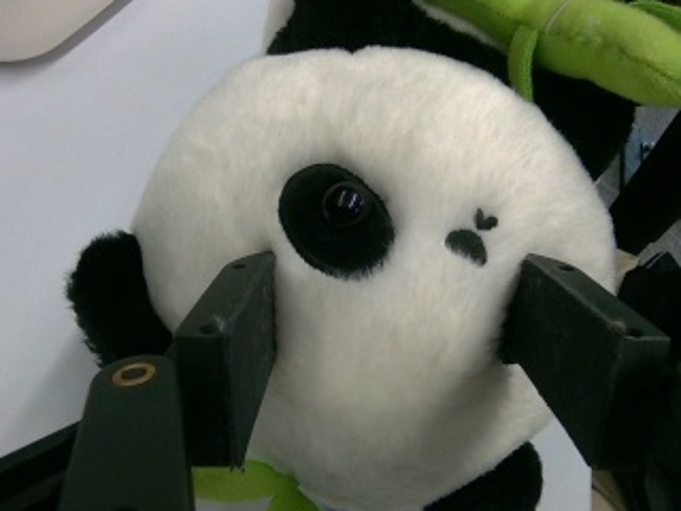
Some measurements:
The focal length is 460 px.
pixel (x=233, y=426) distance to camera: 6.9 cm.
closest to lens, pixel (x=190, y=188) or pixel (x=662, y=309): Pixel (x=190, y=188).
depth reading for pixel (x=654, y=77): 9.6 cm.
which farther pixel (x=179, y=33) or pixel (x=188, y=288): Pixel (x=179, y=33).
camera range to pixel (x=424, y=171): 8.7 cm.
